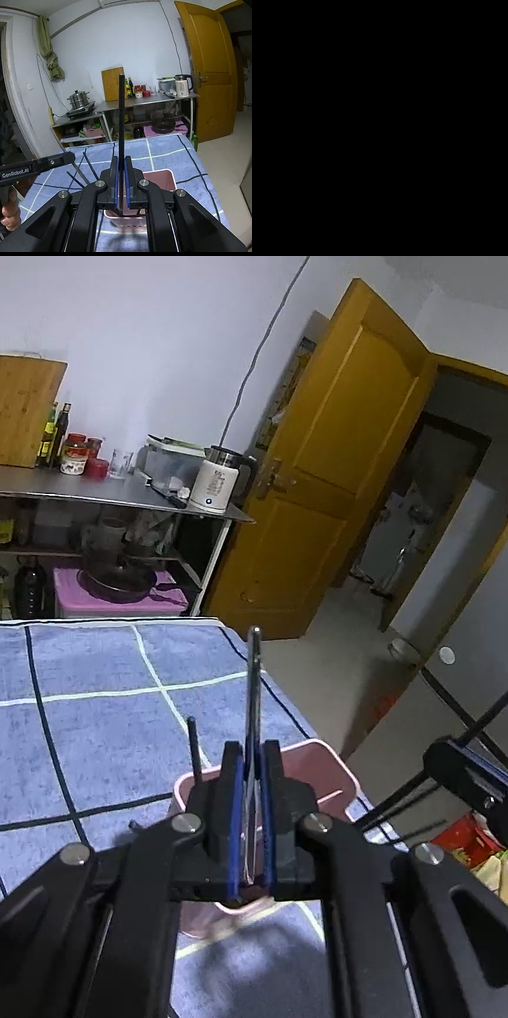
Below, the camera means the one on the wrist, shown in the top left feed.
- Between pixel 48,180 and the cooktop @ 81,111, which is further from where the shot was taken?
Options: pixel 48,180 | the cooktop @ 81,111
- the cooktop @ 81,111
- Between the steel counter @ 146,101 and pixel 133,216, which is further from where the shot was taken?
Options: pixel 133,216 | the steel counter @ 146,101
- the steel counter @ 146,101
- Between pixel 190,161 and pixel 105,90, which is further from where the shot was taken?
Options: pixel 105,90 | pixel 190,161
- pixel 105,90
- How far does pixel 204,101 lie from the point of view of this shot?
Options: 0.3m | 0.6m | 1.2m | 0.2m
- 1.2m
